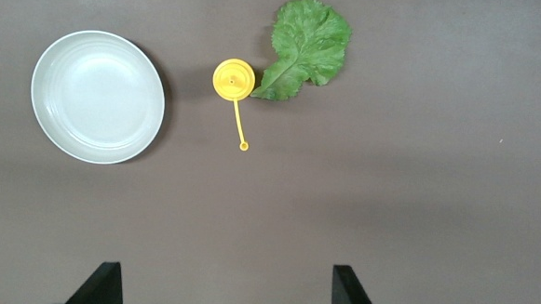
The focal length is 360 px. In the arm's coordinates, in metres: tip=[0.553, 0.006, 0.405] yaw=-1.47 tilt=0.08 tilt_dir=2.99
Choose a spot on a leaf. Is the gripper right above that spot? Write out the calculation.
Leaf: at (310, 33)
Where the gripper would land: (249, 130)
Gap right in the image ~ 0.092 m
Gap up in the image ~ 0.141 m
Image right, in the arm's axes = (cos(yaw), sin(yaw)) = (cos(-1.47), sin(-1.47)) = (0.101, -0.995)
Image up, in the arm's axes = (-sin(yaw), cos(yaw)) = (0.995, 0.101)
Move = gap right * image right + gap up * image up = 0.092 * (0.101, -0.995) + 0.141 * (0.995, 0.101) = (0.150, -0.077) m
Goal = tip + move = (0.553, 0.006) + (0.150, -0.077) = (0.703, -0.071) m
Length of the move = sqrt(0.150**2 + (-0.077)**2) = 0.169 m
Lined up (within 0.02 m)? 0.169 >= 0.02, so no
